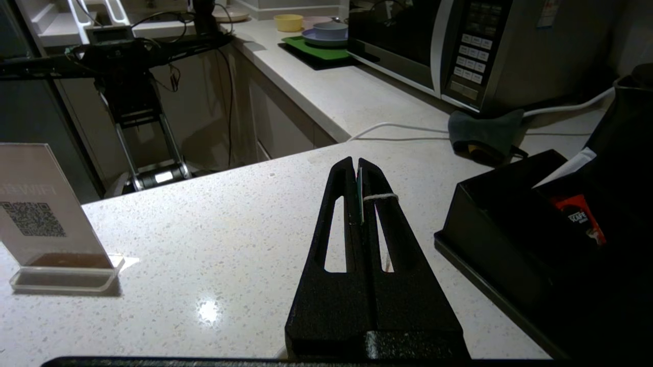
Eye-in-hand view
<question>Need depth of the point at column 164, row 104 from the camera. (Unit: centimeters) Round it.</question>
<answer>About 151 cm from the camera.</answer>
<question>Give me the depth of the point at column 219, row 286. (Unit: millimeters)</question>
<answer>The point at column 219, row 286 sits about 340 mm away.</answer>
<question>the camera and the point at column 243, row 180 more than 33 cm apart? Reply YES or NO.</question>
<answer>YES</answer>
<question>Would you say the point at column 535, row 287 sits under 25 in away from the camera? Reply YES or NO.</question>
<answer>YES</answer>
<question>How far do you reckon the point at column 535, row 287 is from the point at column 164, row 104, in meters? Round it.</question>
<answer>Estimated: 1.60 m.</answer>
